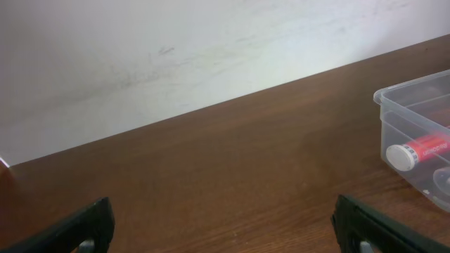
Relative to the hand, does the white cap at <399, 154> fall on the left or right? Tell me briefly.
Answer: The white cap at <399, 154>? right.
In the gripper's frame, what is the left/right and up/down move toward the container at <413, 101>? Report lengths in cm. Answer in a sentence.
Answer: Move the gripper 23.8 cm right and 2.5 cm down.
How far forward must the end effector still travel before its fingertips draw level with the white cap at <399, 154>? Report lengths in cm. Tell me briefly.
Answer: Approximately 16.1 cm.
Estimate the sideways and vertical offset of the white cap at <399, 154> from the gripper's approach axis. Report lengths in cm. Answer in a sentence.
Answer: The in-plane displacement from the gripper axis to the white cap at <399, 154> amounts to 20.9 cm right and 7.9 cm down.
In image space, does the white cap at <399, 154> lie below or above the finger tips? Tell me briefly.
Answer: The white cap at <399, 154> appears above the finger tips in the picture.
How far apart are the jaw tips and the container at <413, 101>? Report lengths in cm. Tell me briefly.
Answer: roughly 31.4 cm
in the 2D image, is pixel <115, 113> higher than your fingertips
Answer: Yes.
